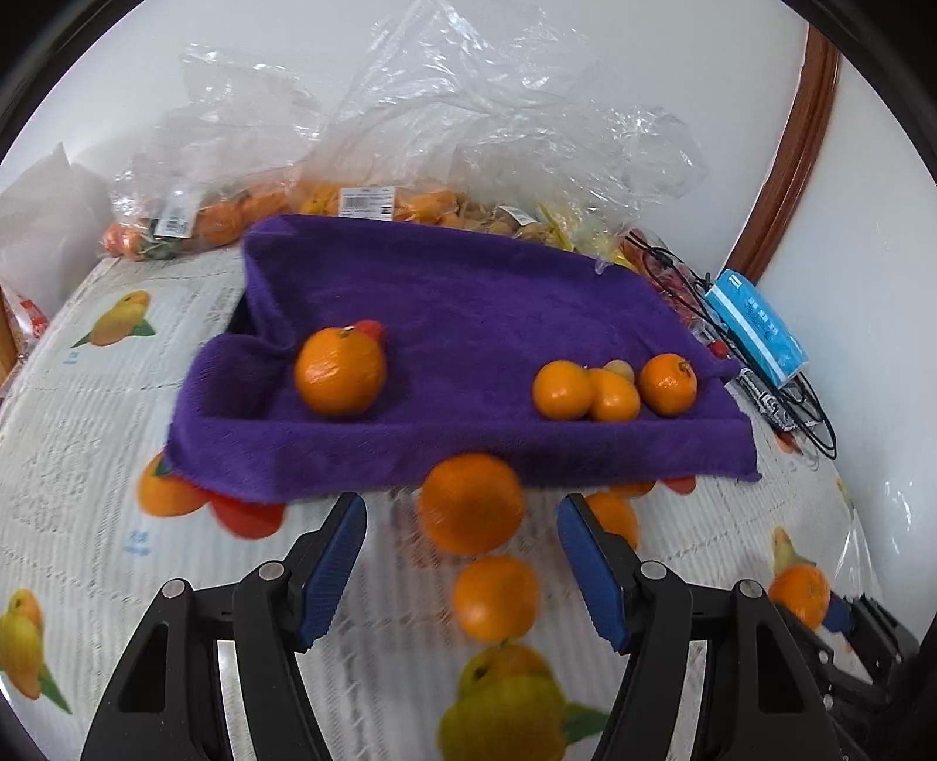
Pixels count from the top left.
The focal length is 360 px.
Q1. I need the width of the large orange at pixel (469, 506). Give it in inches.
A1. Close to 1.6 inches.

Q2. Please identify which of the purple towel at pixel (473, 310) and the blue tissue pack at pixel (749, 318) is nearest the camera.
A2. The purple towel.

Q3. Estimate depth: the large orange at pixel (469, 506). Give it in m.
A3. Close to 0.125 metres.

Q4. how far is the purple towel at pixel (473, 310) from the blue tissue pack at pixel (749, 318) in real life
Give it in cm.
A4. About 35.0 centimetres apart.

